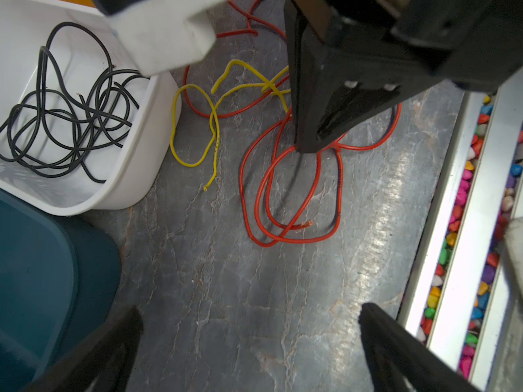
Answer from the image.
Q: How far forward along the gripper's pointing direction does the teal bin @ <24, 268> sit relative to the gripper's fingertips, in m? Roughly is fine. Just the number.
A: 0.12
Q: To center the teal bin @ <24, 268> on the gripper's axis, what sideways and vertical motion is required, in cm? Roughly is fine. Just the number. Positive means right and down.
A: [-24, 9]
